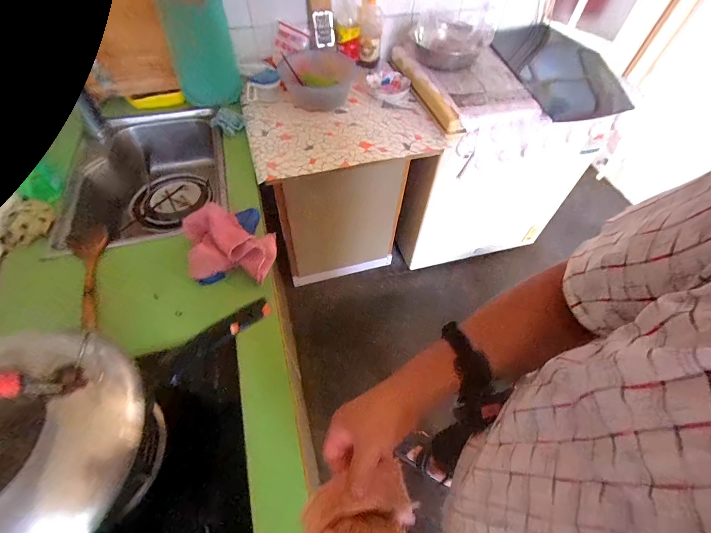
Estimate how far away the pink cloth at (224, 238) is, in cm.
74.7
